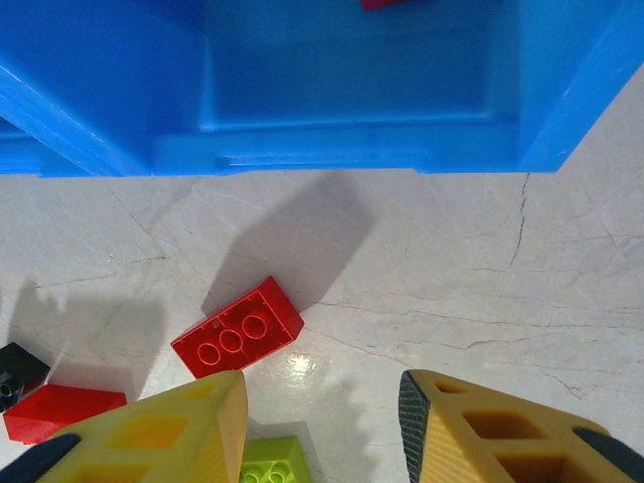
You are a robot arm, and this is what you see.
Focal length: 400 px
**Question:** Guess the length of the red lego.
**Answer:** 6.7 cm

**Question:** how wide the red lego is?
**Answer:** 3.2 cm

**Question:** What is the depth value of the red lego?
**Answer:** 20.1 cm

